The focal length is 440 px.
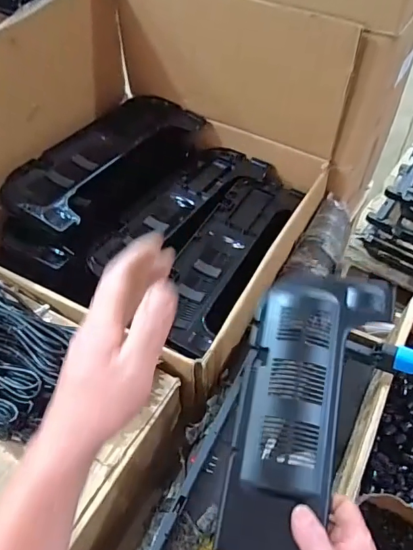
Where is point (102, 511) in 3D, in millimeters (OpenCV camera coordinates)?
(-147, 333, 580)

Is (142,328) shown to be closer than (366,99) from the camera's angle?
Yes

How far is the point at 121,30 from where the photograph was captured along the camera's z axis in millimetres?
1035

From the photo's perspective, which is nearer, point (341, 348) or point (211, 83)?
point (341, 348)

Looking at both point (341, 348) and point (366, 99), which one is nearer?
point (341, 348)

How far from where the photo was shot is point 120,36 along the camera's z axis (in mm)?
1043

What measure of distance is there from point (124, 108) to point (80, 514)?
2.760ft

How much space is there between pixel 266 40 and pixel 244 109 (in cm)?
15.1

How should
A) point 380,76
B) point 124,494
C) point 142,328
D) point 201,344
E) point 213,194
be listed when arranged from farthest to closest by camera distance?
point 213,194 → point 380,76 → point 201,344 → point 124,494 → point 142,328

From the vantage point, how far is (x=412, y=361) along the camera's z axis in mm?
691

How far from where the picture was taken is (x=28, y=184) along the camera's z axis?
2.811 ft

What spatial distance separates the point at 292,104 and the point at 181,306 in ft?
1.562

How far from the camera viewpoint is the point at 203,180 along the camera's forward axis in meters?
1.096

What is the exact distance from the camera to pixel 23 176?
857 mm

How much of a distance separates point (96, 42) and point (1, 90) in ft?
0.883

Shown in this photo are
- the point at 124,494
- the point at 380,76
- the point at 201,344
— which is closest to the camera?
the point at 124,494

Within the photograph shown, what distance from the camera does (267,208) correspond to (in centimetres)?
100.3

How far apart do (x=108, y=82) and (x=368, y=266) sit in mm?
1243

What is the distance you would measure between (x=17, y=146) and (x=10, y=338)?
0.415 meters

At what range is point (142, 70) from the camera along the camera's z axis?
1.080 meters

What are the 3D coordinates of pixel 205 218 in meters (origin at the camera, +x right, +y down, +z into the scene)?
(-0.003, -0.113, 0.958)

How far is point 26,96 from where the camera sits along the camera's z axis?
34.29 inches

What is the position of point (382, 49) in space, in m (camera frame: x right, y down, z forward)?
(0.296, -0.372, 0.820)
